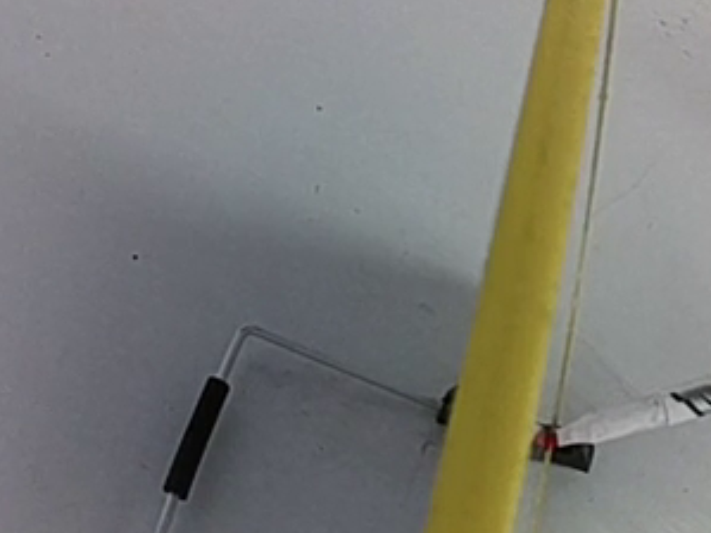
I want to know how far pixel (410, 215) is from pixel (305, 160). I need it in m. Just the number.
0.064
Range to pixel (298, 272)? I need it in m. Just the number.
0.397
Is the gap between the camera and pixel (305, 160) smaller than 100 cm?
yes
